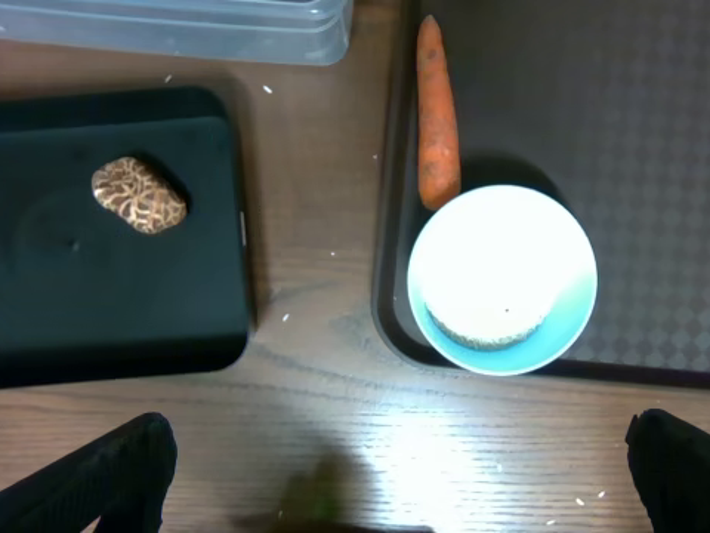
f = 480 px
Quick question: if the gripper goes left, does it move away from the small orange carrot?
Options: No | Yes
Yes
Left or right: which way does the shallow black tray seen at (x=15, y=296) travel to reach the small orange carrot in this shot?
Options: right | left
right
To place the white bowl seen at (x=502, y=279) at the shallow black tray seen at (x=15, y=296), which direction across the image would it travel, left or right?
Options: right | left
left
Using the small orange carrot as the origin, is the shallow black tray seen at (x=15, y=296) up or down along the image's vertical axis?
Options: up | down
down
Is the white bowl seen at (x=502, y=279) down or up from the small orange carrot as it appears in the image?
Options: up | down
down
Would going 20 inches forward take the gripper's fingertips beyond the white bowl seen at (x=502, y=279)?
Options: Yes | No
Yes
